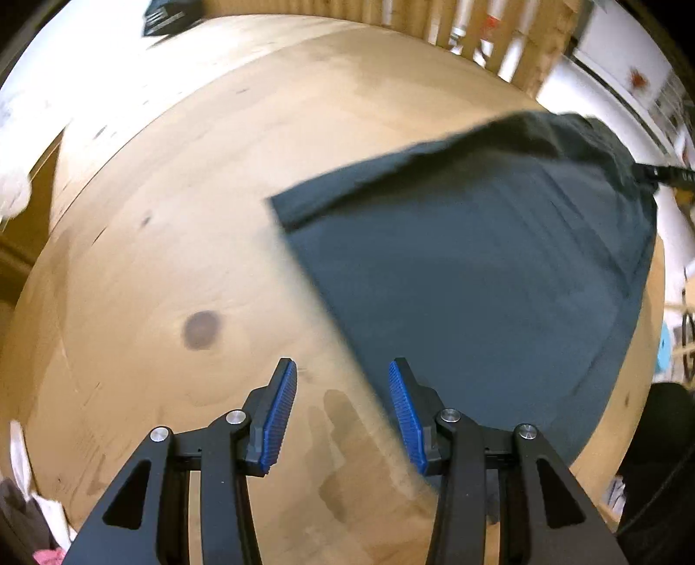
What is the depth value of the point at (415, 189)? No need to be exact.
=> The depth of the point at (415, 189) is 17cm.
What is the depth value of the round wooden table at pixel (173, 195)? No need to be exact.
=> The depth of the round wooden table at pixel (173, 195) is 20cm.
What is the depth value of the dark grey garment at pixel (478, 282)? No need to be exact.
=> The depth of the dark grey garment at pixel (478, 282) is 15cm.
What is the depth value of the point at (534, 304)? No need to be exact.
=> The depth of the point at (534, 304) is 14cm.
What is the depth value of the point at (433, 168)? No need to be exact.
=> The depth of the point at (433, 168) is 18cm.
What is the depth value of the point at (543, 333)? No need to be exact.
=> The depth of the point at (543, 333) is 13cm.
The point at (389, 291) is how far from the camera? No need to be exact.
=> The point at (389, 291) has a depth from the camera of 15cm.
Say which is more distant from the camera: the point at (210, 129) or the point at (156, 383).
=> Between the point at (210, 129) and the point at (156, 383), the object deeper in the scene is the point at (210, 129).
